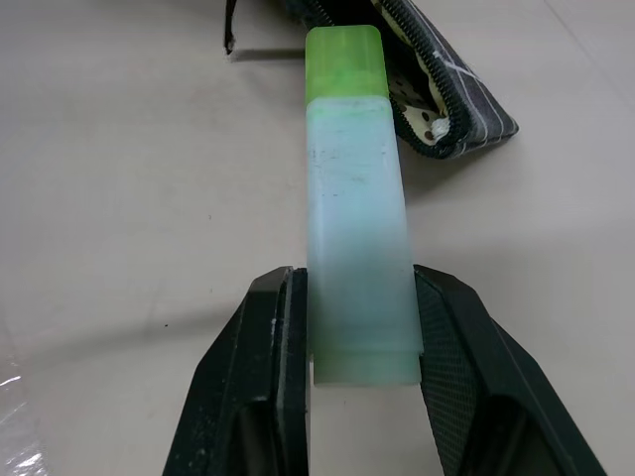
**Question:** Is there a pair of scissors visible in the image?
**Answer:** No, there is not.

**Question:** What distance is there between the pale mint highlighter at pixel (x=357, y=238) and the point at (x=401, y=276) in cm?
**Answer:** 1.3 cm

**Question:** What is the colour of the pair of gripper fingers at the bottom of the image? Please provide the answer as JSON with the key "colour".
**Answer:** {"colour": "black"}

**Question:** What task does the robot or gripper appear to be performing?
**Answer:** Handling a highlighter near an open pouch.

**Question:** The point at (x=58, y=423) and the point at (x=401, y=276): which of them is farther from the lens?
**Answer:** The point at (x=58, y=423)

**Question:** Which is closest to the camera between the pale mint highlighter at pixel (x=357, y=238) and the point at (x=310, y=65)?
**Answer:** The pale mint highlighter at pixel (x=357, y=238)

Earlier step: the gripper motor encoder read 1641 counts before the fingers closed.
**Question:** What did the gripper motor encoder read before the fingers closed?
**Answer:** The gripper motor encoder read 1641 counts.

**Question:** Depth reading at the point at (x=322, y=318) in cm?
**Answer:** 8.2 cm

